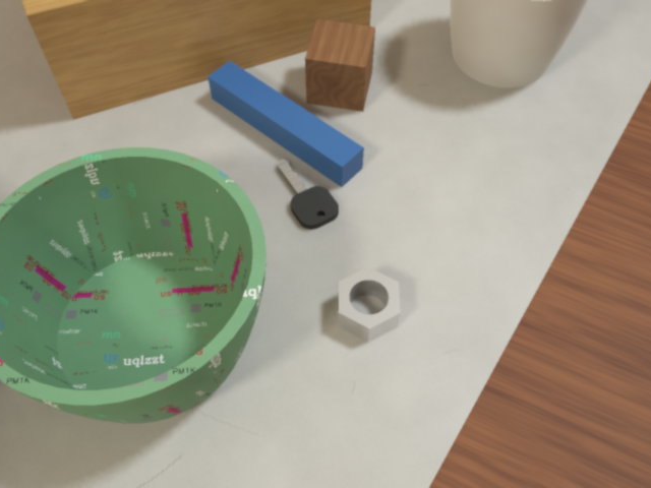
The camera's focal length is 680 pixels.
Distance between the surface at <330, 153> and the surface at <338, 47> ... 6 cm
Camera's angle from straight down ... 33°
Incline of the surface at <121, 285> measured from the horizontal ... 0°
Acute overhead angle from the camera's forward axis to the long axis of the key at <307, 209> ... 30°
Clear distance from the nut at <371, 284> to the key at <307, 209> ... 4 cm
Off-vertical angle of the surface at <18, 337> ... 13°
